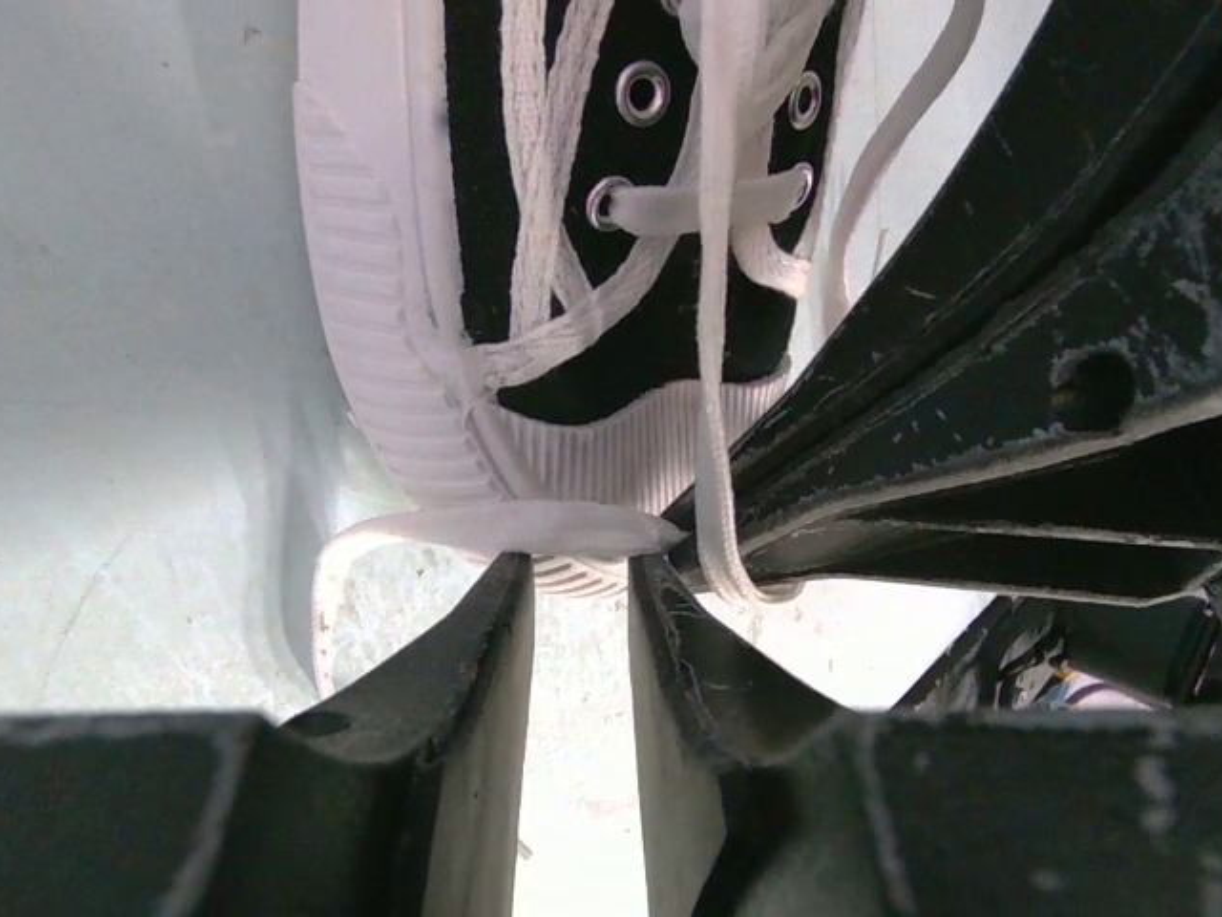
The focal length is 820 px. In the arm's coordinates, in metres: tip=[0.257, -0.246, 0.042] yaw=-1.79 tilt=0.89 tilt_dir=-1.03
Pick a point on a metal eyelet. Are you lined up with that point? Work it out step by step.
Metal eyelet: at (642, 81)
Spot straight below the gripper: (576, 558)
Offset right in the image ≈ 0.000 m
Offset up in the image ≈ 0.078 m
Image right, in the arm's axes = (cos(yaw), sin(yaw)) = (cos(-1.79), sin(-1.79)) = (-0.217, -0.976)
Image up, in the arm's axes = (-sin(yaw), cos(yaw)) = (0.976, -0.217)
Move = offset right × image right + offset up × image up = 0.000 × (-0.217, -0.976) + 0.078 × (0.976, -0.217) = (0.076, -0.017) m
Target = tip + move = (0.257, -0.246) + (0.076, -0.017) = (0.333, -0.263) m
Length of the move = √(0.076² + (-0.017)²) = 0.078 m
Lined up (within 0.02 m)? 0.078 ≥ 0.02, so no
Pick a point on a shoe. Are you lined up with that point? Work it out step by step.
Shoe: at (558, 329)
Spot straight below the gripper: (576, 558)
Offset right in the image ≈ -0.009 m
Offset up in the image ≈ 0.043 m
Image right, in the arm's axes = (cos(yaw), sin(yaw)) = (cos(-1.79), sin(-1.79)) = (-0.217, -0.976)
Image up, in the arm's axes = (-sin(yaw), cos(yaw)) = (0.976, -0.217)
Move = offset right × image right + offset up × image up = -0.009 × (-0.217, -0.976) + 0.043 × (0.976, -0.217) = (0.044, -0.001) m
Target = tip + move = (0.257, -0.246) + (0.044, -0.001) = (0.301, -0.247) m
Length of the move = √(0.044² + (-0.001)²) = 0.044 m
Lined up (within 0.02 m)? 0.044 ≥ 0.02, so no
